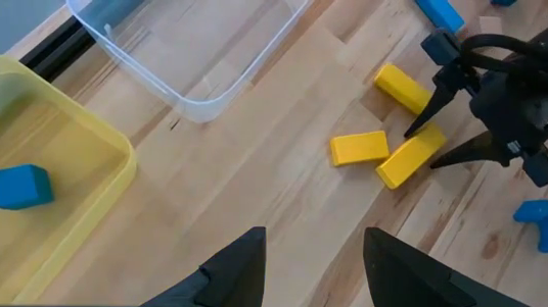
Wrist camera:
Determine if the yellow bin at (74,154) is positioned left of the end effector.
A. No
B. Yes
B. Yes

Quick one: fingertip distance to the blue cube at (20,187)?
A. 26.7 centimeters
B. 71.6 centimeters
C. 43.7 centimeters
A. 26.7 centimeters

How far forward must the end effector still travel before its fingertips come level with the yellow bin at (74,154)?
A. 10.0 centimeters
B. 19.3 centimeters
B. 19.3 centimeters

